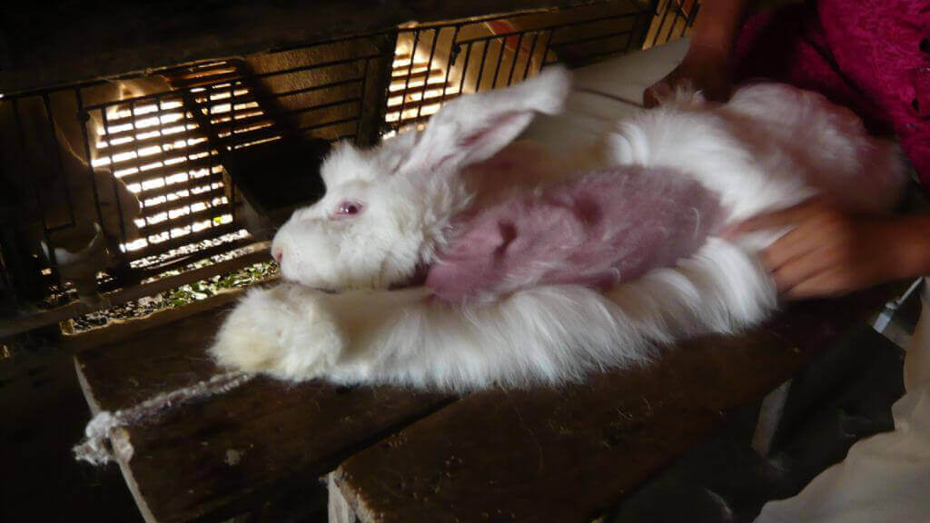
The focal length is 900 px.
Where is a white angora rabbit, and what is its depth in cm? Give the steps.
Pixel: (545, 240)
Edges: (224, 324), (894, 147)
Span in pixels = √((894 − 224)² + (324 − 147)²) = 693 px
Real span ≈ 60.2 cm
Depth = focal length × real span / span in pixels = 900 × 60.2 / 693 = 78.2 cm
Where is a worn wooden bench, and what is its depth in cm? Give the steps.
Pixel: (432, 430)
Edges: (114, 436), (885, 296)
Span in pixels = √((885 − 114)² + (436 − 296)²) = 784 px
Real span ≈ 61.7 cm
Depth = focal length × real span / span in pixels = 900 × 61.7 / 784 = 70.8 cm
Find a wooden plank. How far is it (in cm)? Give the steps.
Pixel: (580, 431)
Edges: (353, 509), (885, 297)
Span in pixels = √((885 − 353)² + (509 − 297)²) = 573 px
Real span ≈ 45.6 cm
Depth = focal length × real span / span in pixels = 900 × 45.6 / 573 = 71.6 cm
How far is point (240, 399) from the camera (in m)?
0.713
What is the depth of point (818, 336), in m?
0.842
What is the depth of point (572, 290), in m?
0.756
